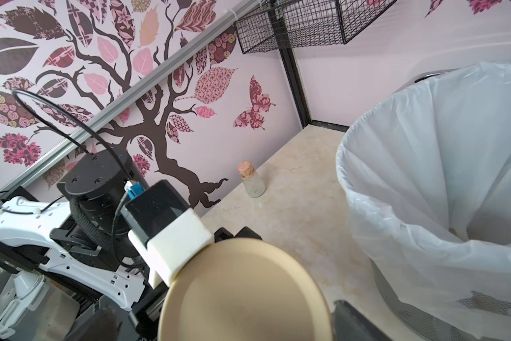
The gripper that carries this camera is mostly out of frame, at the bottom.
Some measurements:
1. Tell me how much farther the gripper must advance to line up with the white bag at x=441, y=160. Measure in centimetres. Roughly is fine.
26 cm
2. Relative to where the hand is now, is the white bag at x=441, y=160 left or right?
right
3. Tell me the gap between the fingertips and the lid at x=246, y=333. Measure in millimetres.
12 mm
